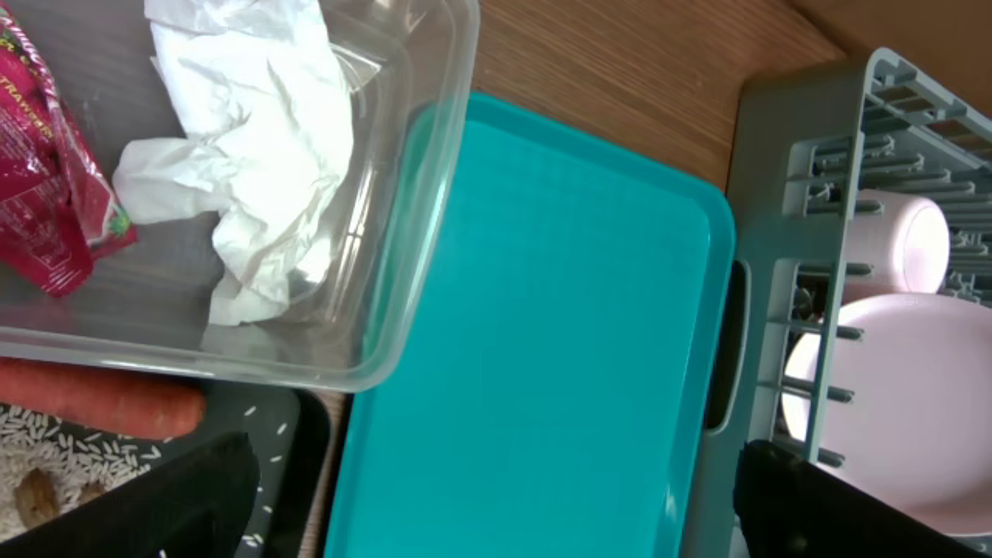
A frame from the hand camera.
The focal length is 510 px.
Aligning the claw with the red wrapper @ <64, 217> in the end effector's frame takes 0.186 m to the left and 0.002 m up.
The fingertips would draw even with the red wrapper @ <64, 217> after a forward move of 0.134 m.
